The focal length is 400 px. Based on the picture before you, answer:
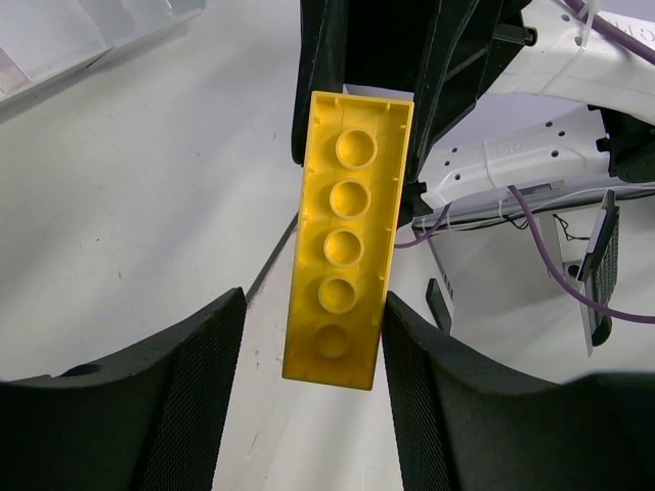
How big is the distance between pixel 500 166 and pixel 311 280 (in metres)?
0.383

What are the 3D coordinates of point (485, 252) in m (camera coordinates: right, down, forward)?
(0.419, 0.010, 1.050)

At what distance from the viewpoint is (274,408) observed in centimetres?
42.4

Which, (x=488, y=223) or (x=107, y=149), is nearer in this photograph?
(x=107, y=149)

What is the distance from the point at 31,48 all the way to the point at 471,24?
28.7 cm

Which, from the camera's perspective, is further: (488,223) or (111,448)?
(488,223)

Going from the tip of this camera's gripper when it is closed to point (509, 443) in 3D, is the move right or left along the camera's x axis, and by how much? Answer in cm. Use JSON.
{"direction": "right", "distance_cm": 2.9}

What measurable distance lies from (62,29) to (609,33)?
0.395 meters

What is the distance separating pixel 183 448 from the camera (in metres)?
0.089

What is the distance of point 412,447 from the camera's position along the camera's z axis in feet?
0.300

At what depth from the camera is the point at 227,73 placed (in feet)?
1.464

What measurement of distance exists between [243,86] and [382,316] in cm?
41.2

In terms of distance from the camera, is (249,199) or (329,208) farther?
(249,199)

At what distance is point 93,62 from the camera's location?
1.004ft

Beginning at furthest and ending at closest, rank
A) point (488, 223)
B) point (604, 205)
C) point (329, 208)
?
point (488, 223), point (604, 205), point (329, 208)

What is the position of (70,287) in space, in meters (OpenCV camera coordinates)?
(-0.175, 0.027, 0.271)

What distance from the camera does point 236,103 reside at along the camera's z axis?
45.2 cm

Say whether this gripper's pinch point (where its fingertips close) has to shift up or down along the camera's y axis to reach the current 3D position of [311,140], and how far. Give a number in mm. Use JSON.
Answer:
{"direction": "up", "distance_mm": 50}

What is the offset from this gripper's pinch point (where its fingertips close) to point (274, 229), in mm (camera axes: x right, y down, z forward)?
(-55, -40, 327)

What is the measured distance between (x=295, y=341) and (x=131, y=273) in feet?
0.754

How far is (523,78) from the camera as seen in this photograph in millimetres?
304

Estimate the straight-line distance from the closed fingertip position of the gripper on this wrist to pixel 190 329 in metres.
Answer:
0.056

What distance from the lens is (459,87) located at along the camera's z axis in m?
0.167

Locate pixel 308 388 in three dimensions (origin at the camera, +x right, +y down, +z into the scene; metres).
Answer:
(-0.022, 0.173, 0.493)

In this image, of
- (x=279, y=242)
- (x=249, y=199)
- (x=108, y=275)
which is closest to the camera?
(x=108, y=275)

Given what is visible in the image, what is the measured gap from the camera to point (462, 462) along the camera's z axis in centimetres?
6.4
